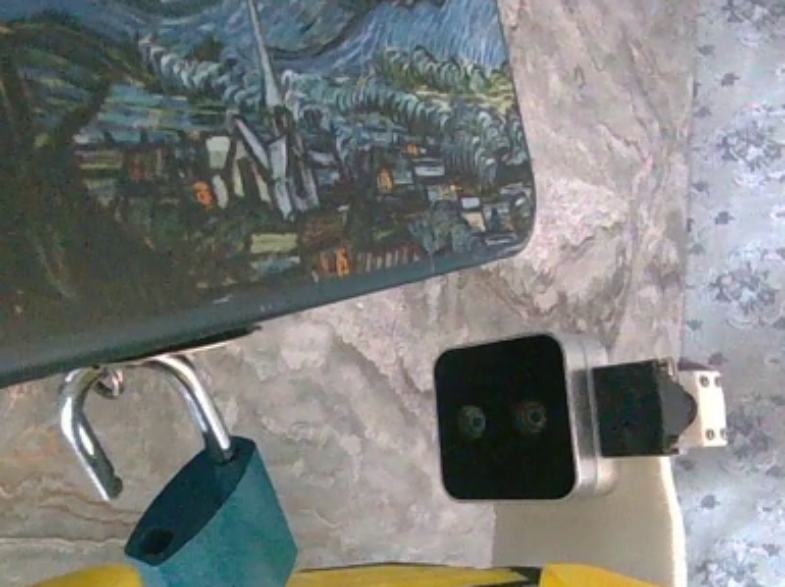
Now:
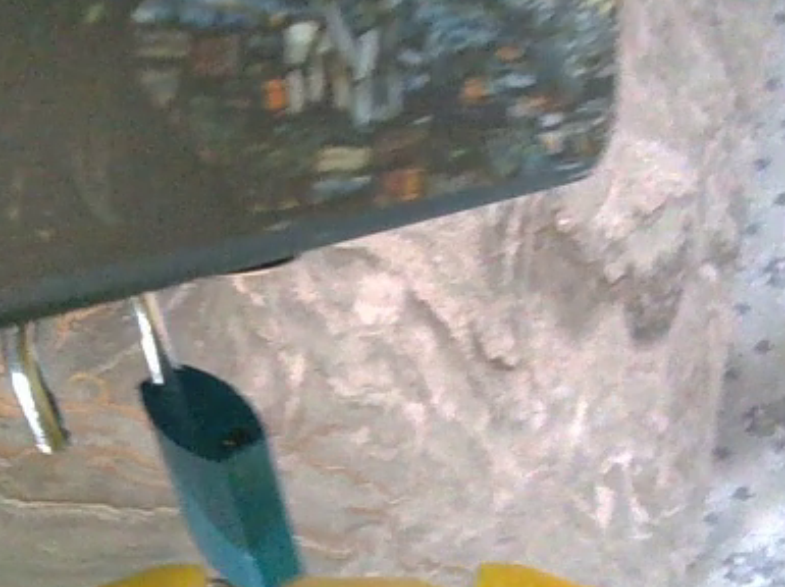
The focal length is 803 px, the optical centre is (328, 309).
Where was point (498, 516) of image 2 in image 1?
[444, 534]
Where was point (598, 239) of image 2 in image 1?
[525, 273]
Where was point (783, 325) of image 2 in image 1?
[734, 336]
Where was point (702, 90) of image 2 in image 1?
[624, 126]
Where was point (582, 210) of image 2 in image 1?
hidden
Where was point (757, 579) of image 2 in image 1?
[731, 584]
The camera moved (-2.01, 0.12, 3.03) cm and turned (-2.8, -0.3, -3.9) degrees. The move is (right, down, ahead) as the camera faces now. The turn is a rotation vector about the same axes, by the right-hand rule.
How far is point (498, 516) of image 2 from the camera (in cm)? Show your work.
Match in image 1: (444, 534)
Lens distortion: small
Corrected for the turn = (444, 534) rotated by (2.8, 0.3, 3.9) degrees = (433, 500)
Shift in x = 433 - 498 = -65 px
Pixels from centre = 433 - 328 = 105 px
Depth = (focal length * move right - pixels from centre * move ahead) / shift = (803 * (-2.01) - 105 * 3.03) / (-65) = (-1614.03 - 318.15) / (-65) = -1932.18 / (-65) = 29.7 cm
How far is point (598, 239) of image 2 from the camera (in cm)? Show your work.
Match in image 1: (525, 273)
Lens distortion: small
Corrected for the turn = (525, 273) rotated by (2.8, 0.3, 3.9) degrees = (533, 247)
Shift in x = 533 - 598 = -65 px
Pixels from centre = 533 - 328 = 205 px
Depth = (focal length * move right - pixels from centre * move ahead) / shift = (803 * (-2.01) - 205 * 3.03) / (-65) = (-1614.03 - 621.15) / (-65) = -2235.18 / (-65) = 34.4 cm
